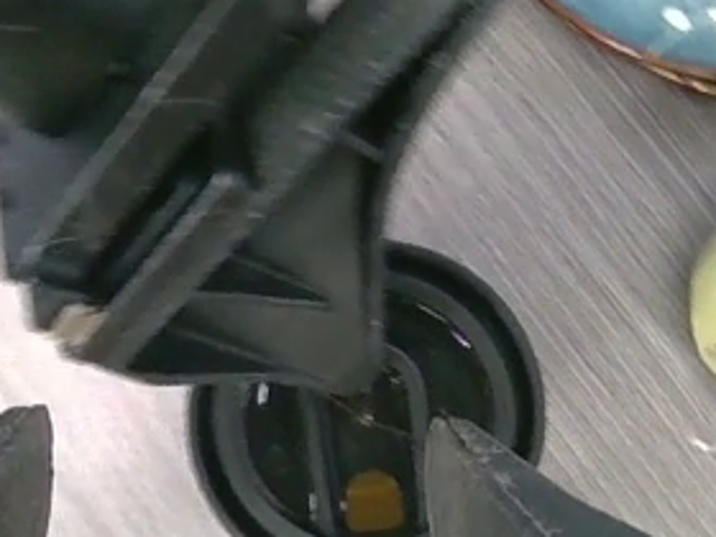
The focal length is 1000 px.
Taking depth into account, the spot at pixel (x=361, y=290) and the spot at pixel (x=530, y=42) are 22.2 cm apart.
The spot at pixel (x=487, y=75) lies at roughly 40.0 cm from the camera.
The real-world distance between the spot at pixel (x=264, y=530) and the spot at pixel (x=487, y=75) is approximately 19.4 cm.
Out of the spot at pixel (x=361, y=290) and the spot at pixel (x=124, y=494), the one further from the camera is the spot at pixel (x=124, y=494).
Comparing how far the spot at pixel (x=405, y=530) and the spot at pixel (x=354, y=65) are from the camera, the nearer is the spot at pixel (x=354, y=65).
